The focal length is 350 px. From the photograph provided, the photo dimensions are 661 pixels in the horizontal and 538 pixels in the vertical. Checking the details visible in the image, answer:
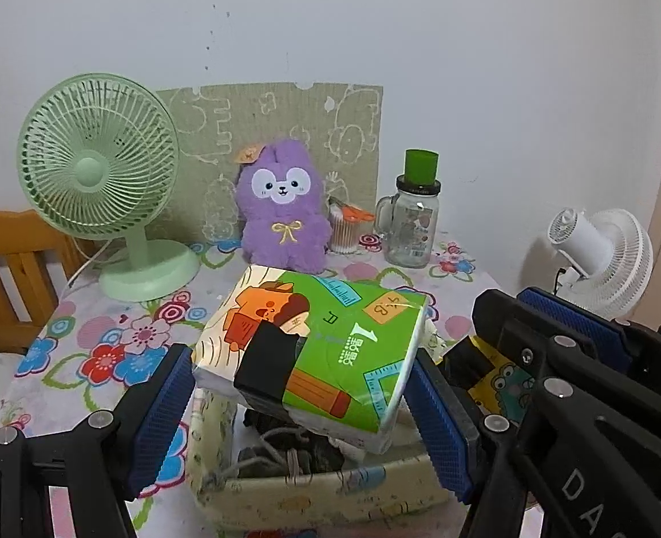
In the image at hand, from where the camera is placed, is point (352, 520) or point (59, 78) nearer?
point (352, 520)

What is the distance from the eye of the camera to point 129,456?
0.06 meters

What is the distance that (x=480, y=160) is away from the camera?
25.99 inches

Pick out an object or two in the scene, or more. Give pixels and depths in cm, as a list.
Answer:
- fabric bin (321,493): 17.1 cm
- tissue pack (327,344): 10.5 cm

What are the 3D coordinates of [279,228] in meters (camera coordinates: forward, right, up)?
(0.509, -0.074, 0.058)

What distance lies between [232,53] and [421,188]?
1.217ft

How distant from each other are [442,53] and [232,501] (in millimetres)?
695

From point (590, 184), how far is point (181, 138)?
0.99m

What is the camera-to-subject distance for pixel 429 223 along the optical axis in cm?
54.1

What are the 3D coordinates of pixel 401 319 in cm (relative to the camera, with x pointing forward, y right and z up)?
(11.1, 2.3, -1.6)

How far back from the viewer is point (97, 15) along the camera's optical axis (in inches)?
14.72

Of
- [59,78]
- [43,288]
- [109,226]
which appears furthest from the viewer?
[43,288]

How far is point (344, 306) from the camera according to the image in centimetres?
11.7

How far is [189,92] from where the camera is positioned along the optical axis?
19.44 inches

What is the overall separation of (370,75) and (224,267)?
411 mm

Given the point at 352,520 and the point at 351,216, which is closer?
the point at 352,520

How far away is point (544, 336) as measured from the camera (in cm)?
9.3

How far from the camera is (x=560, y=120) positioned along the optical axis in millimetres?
644
